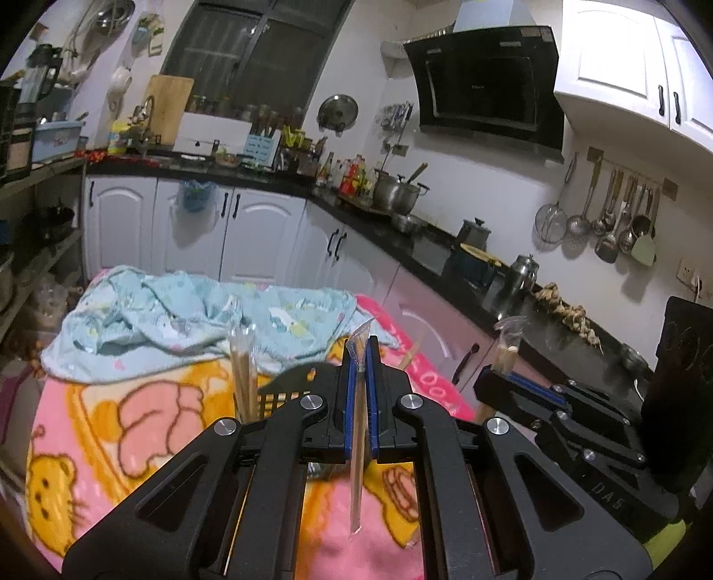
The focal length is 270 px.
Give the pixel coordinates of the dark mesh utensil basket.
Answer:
(290, 388)

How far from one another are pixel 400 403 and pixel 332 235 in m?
1.154

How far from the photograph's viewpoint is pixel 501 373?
119mm

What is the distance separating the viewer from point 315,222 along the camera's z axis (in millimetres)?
1367

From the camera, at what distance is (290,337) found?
53.1cm

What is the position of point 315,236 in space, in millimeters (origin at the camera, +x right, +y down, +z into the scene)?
(-206, -241, 1363)

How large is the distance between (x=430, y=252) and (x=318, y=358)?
583 millimetres

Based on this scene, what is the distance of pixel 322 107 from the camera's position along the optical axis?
166.7 cm

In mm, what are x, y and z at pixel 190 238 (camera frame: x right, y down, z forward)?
(-859, -233, 1222)

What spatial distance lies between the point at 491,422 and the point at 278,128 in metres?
2.013

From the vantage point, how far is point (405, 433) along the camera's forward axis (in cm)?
6.6

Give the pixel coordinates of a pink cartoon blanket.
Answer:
(134, 424)

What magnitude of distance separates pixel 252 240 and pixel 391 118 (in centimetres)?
128.9

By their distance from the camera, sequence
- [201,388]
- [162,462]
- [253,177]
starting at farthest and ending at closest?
[253,177] > [201,388] > [162,462]

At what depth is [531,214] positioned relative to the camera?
3.205 feet

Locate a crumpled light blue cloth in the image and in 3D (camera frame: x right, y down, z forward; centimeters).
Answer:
(178, 321), at (-31.7, 6.8, 41.5)

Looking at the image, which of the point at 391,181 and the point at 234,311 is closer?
the point at 234,311

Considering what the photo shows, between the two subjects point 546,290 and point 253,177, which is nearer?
point 546,290

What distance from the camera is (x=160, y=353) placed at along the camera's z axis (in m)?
0.367

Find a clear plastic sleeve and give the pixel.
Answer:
(357,473)

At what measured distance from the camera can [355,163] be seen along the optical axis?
163.5 centimetres
